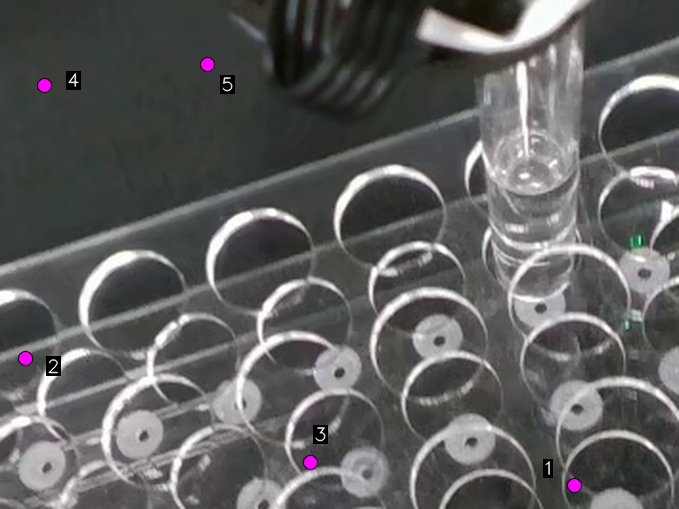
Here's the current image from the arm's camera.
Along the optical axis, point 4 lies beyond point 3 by 2.4 inches.
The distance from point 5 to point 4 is 1.8 inches.
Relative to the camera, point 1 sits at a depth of 9.6 inches.
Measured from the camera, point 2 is 9.7 inches away.
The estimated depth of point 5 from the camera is 12.1 inches.
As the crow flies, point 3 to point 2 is 2.5 inches.
